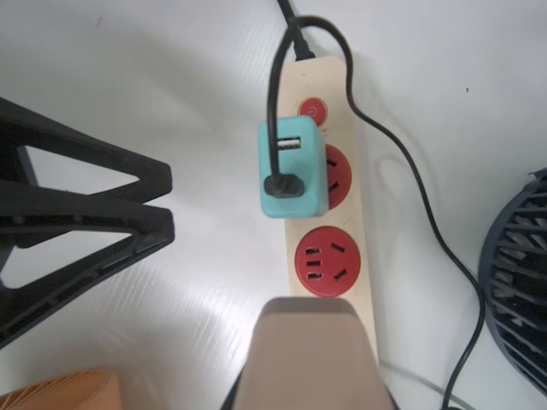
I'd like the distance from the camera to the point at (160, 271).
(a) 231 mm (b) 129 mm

a

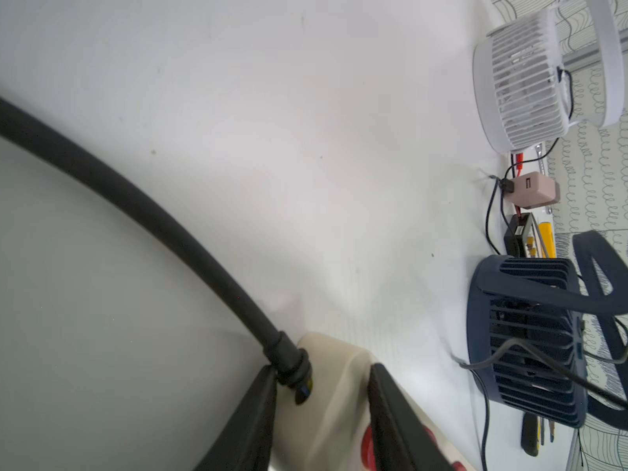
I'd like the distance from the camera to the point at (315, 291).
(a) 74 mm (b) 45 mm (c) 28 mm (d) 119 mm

d

